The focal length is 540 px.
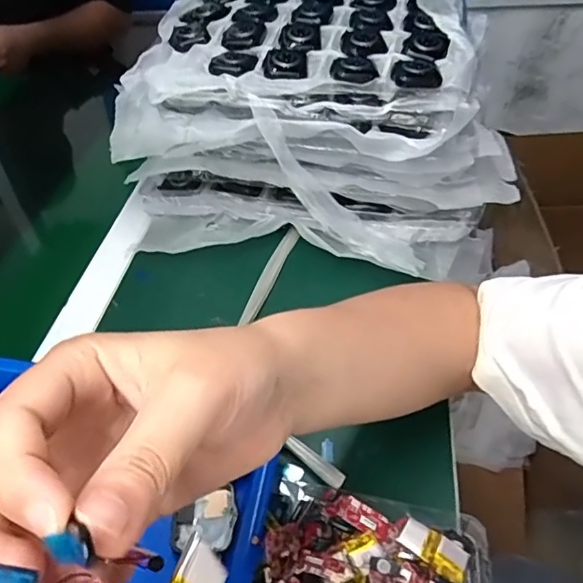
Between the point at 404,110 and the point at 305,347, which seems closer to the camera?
the point at 305,347

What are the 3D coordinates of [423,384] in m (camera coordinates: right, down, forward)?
(0.077, 0.054, 0.325)

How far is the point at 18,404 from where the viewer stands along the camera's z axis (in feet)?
0.48

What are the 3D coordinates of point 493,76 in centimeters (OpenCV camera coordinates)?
(39.9, -42.6, 107.3)

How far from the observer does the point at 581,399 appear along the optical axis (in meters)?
0.28

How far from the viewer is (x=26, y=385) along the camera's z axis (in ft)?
0.50

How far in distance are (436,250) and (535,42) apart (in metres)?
0.74

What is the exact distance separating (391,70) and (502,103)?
807 millimetres

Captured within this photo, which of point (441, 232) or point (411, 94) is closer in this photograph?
point (411, 94)

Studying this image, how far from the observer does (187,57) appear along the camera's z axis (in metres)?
0.47

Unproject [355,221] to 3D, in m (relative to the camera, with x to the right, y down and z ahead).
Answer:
(0.057, -0.063, 0.484)

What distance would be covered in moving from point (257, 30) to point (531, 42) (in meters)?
0.74

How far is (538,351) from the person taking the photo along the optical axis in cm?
29.7

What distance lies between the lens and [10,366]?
39.5 cm

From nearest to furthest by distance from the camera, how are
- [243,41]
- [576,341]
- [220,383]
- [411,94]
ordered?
[220,383], [576,341], [411,94], [243,41]

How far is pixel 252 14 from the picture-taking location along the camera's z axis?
49.3 cm

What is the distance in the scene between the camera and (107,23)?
979mm

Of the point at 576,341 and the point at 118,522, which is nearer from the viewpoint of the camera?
the point at 118,522

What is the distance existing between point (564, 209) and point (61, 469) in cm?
111.0

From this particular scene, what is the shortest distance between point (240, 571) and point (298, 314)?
0.523ft

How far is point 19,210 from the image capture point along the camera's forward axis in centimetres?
97.7

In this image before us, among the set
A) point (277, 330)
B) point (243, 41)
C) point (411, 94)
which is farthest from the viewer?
point (243, 41)

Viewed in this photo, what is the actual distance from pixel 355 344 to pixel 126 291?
305 mm
